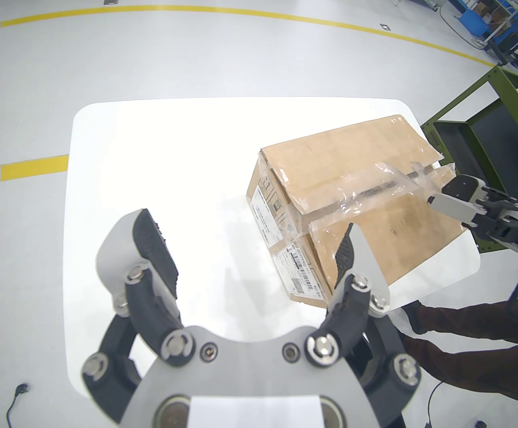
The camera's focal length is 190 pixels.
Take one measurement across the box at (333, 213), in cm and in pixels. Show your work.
Physical size ≈ 35.3 cm
Edge pixels: (263, 238), (454, 170)
Size in pixels = √((454 - 263)² + (238 - 170)²) = 203 px
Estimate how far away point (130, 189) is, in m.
0.386
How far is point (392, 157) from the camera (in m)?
0.305
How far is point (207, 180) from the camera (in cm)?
42.2
